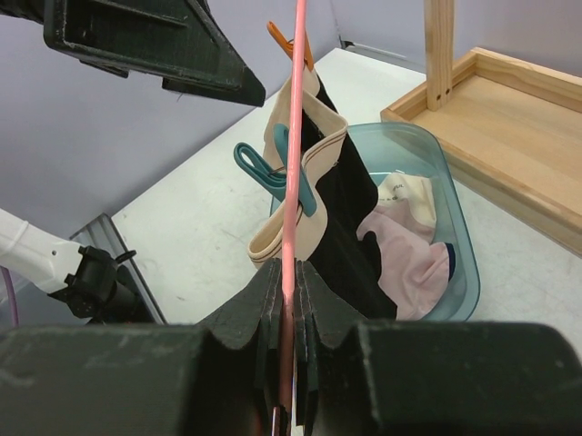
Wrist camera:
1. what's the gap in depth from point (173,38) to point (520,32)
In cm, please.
around 42.5 centimetres
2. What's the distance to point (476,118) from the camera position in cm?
around 62.3 centimetres
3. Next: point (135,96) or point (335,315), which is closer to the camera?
point (335,315)
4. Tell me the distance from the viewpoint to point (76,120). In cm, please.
around 67.2 centimetres
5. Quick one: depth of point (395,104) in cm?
around 64.2 centimetres
